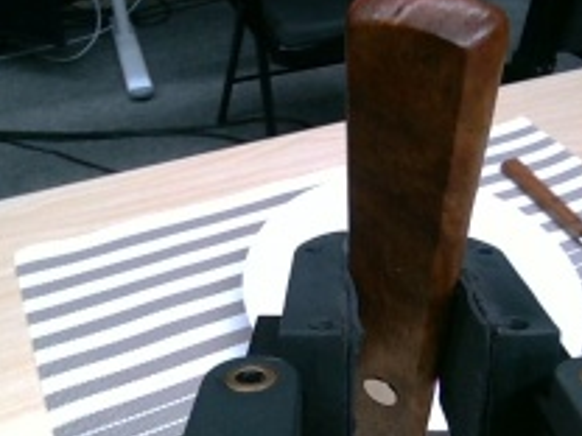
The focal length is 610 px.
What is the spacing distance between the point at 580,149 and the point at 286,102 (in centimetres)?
131.8

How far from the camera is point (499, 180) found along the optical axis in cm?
49.7

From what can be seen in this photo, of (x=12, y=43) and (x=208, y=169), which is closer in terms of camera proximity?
(x=208, y=169)

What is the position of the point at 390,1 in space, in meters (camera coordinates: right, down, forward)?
(0.011, -0.024, 0.068)

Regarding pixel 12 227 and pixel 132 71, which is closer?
pixel 12 227

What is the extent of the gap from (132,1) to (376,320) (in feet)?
8.176

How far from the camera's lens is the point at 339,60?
126.2cm

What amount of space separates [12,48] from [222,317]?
2.026m

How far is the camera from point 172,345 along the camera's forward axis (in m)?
0.378

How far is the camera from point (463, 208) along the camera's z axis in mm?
77

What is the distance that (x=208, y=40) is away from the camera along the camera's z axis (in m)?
2.171

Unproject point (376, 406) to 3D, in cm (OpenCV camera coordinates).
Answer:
(1.6, 3.5, 10.9)

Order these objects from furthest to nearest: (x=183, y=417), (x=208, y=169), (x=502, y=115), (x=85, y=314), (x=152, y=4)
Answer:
1. (x=152, y=4)
2. (x=502, y=115)
3. (x=208, y=169)
4. (x=85, y=314)
5. (x=183, y=417)

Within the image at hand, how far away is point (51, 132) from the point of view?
1.760m

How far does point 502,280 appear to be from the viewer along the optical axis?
8.7 cm

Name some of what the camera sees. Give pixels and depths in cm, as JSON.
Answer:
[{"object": "knife", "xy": [409, 233], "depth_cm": 8.1}]

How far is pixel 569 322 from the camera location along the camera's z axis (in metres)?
0.343

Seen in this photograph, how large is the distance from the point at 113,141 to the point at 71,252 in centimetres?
133.8
